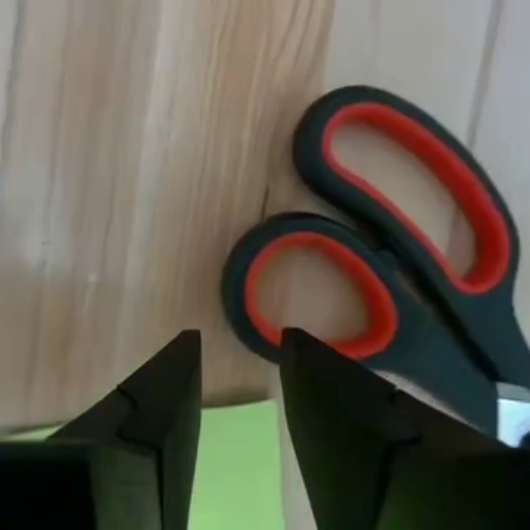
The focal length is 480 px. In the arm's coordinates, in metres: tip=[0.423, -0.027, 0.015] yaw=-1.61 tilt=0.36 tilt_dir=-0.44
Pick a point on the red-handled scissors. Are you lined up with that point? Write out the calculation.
Red-handled scissors: at (454, 345)
Spot straight below the gripper: (233, 343)
Gap right in the picture: about 0.061 m
Gap up in the picture: about -0.003 m
Picture right, in the arm's axes = (cos(yaw), sin(yaw)) = (cos(-1.61), sin(-1.61)) = (-0.039, -0.999)
Picture up, in the arm's axes = (-sin(yaw), cos(yaw)) = (0.999, -0.039)
Move = gap right * picture right + gap up * picture up = 0.061 * (-0.039, -0.999) + (-0.003) * (0.999, -0.039) = (-0.005, -0.061) m
Target = tip + move = (0.423, -0.027) + (-0.005, -0.061) = (0.418, -0.088) m
Distance to move = sqrt((-0.005)^2 + (-0.061)^2) = 0.061 m
Lined up (within 0.02 m)? 0.061 >= 0.02, so no
